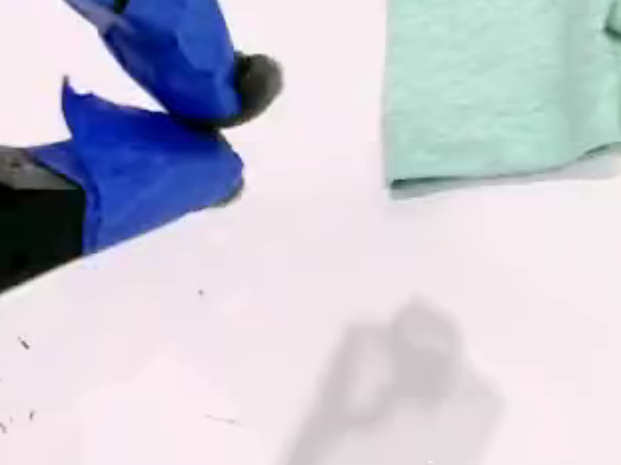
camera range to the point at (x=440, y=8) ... 16.6 centimeters
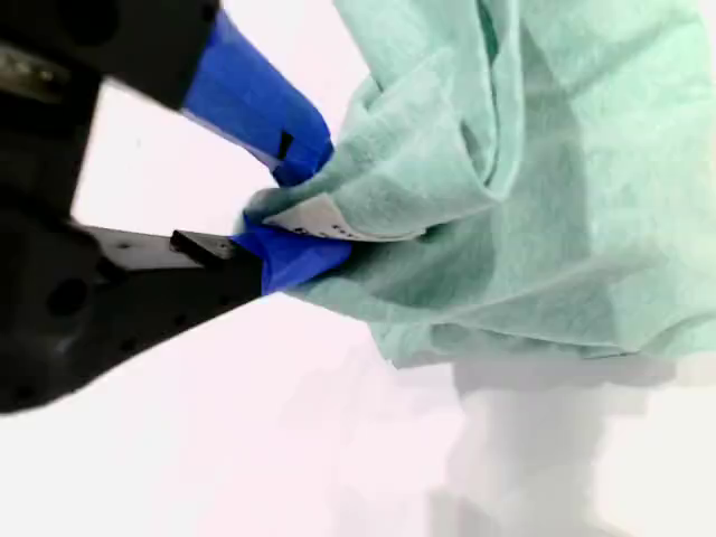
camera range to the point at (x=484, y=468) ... 15.0 centimeters
